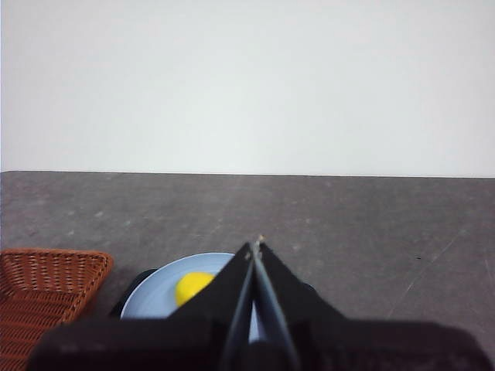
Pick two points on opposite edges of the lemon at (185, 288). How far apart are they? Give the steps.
Physical size ≈ 4.6 cm
Edges: (175, 297), (205, 272)
Size in pixels = √((205 − 175)² + (297 − 272)²) = 39 px
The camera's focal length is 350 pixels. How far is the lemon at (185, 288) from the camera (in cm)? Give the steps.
Depth = focal length × physical size ÷ size in pixels = 350 × 4.6 ÷ 39 = 41.3 cm
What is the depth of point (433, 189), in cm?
72.0
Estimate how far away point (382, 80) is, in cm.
70.2
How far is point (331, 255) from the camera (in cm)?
55.3
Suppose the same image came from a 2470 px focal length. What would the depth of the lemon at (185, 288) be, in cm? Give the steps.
Depth = focal length × physical size ÷ size in pixels = 2470 × 4.6 ÷ 39 = 291.3 cm
